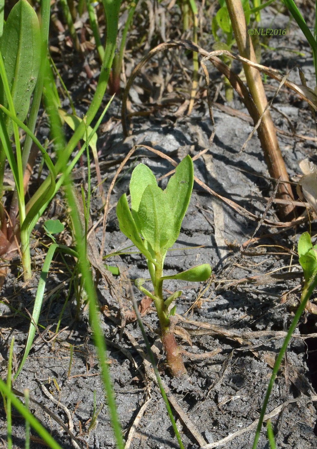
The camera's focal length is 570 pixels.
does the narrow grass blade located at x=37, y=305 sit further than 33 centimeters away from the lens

No

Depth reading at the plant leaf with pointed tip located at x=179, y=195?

Approx. 18 centimeters

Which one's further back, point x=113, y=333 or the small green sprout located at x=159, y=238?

Point x=113, y=333

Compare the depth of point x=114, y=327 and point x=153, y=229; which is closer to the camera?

Point x=153, y=229

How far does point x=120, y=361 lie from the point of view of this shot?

Approx. 21 centimeters

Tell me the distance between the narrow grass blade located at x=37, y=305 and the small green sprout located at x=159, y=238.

Approx. 6 centimeters

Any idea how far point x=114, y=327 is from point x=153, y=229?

Approx. 6 centimeters

